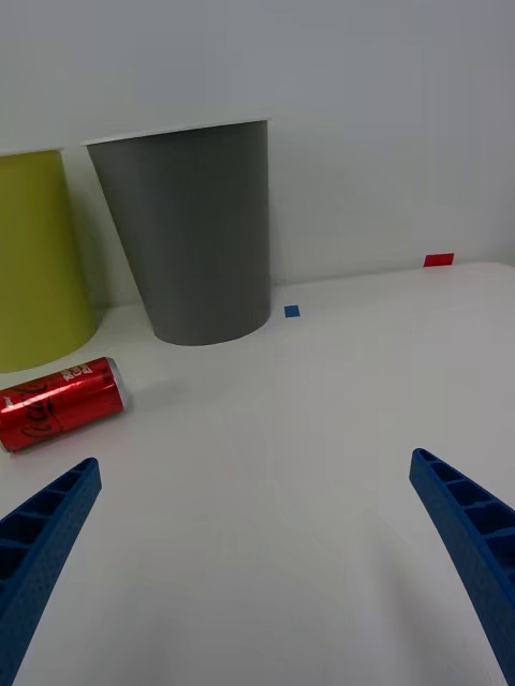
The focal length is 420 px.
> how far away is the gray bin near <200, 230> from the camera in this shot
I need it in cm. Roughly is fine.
42
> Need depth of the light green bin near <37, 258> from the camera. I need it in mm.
453
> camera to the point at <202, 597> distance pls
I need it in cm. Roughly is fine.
22
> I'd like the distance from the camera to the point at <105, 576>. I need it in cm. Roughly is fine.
24
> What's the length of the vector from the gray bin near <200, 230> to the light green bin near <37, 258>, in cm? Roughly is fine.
18
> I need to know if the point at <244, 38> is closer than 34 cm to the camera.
No.
